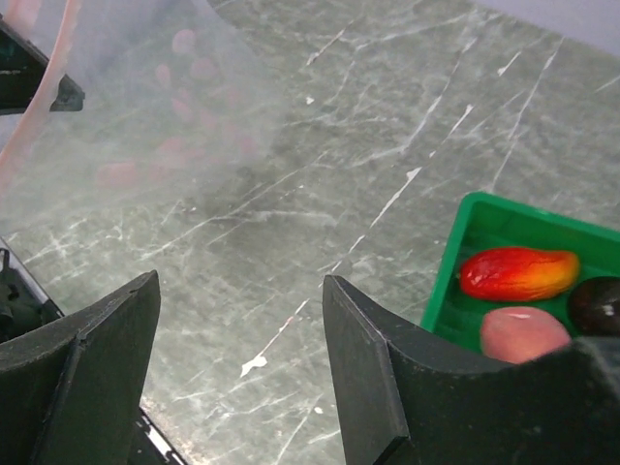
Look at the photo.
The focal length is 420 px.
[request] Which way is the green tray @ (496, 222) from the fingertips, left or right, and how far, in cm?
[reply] 25.6 right
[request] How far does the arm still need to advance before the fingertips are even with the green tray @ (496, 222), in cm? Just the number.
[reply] 20.9
